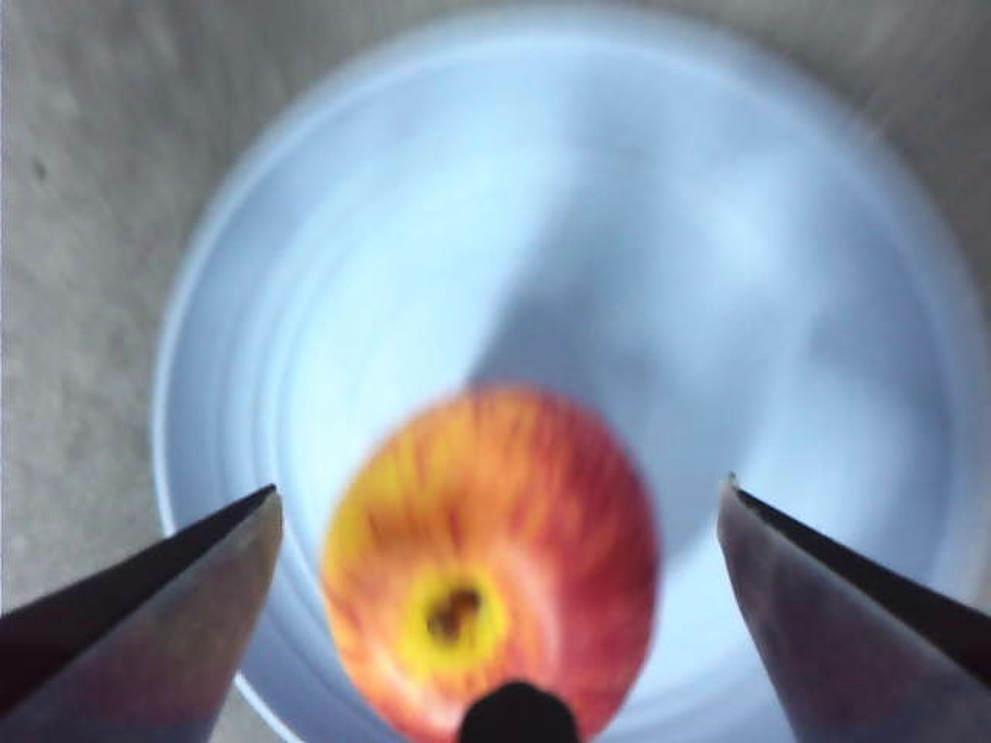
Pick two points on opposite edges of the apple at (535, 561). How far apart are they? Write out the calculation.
Actual size ≈ 6.9 cm
Endpoints: (321, 569), (656, 558)
Apparent size = sqrt((656 - 321)^2 + (569 - 558)^2) = 335 px
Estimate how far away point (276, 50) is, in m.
0.192
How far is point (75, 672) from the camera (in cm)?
7.5
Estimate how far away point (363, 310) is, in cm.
19.5
